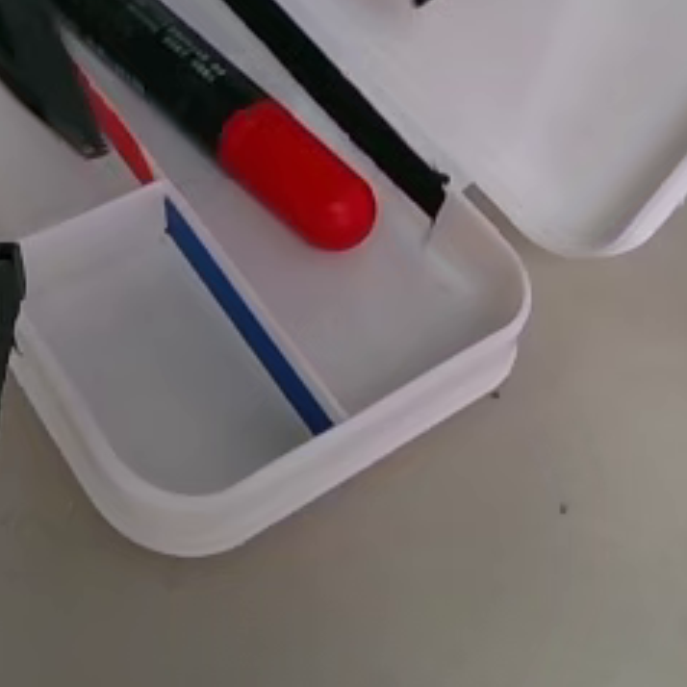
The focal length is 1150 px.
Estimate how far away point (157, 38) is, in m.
0.248
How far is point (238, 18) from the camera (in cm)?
26.8
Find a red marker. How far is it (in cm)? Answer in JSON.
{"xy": [160, 56], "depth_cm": 24.7}
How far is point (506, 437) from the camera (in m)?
0.208
